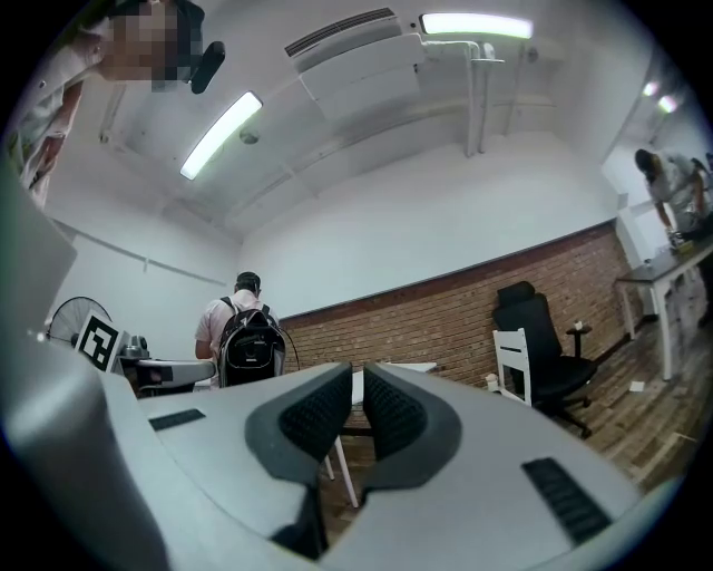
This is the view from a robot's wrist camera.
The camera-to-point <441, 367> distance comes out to 4.3 feet.
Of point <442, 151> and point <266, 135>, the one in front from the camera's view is point <266, 135>.
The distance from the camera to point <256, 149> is 5.2 feet.
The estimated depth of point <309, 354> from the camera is 6.0 feet.
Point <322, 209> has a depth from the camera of 7.2 feet.
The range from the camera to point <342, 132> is 5.3 feet.
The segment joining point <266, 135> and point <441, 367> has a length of 10.2 feet.
